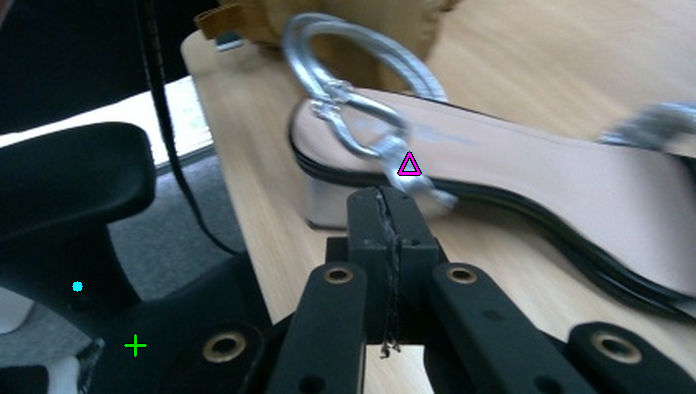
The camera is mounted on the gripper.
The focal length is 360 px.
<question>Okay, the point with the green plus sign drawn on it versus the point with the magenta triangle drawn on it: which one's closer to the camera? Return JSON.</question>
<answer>{"result": "point with the magenta triangle drawn on it"}</answer>
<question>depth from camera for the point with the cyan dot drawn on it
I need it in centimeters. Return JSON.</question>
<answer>{"result_cm": 31.4}</answer>
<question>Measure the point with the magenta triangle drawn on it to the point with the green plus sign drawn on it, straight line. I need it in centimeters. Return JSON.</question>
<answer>{"result_cm": 22.6}</answer>
